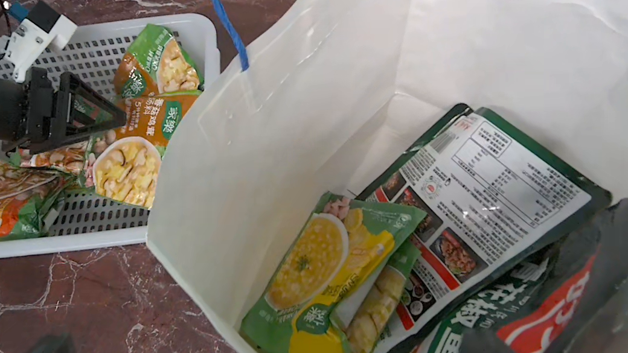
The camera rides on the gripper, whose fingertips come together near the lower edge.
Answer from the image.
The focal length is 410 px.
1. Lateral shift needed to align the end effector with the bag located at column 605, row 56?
Taken left-right from the claw, the bag located at column 605, row 56 is located 8.8 in right.
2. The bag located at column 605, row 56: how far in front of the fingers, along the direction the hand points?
Looking down the gripper's axis, the fingertips are behind the bag located at column 605, row 56 by 7.7 in.
